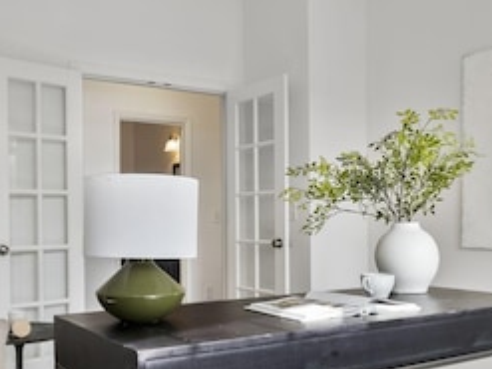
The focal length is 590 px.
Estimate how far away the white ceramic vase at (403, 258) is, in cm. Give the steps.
Endpoints: (408, 221), (408, 295)
Physical span ≈ 25.9 cm
Span in the image = 295 − 221 = 74 px
Depth = focal length × physical span ÷ span in the image = 590 × 25.9 ÷ 74 = 206.5 cm
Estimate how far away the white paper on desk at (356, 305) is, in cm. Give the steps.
Endpoints: (307, 297), (419, 311)
Physical span ≈ 33.2 cm
Span in the image = √((419 − 307)² + (311 − 297)²) = 113 px
Depth = focal length × physical span ÷ span in the image = 590 × 33.2 ÷ 113 = 173.3 cm
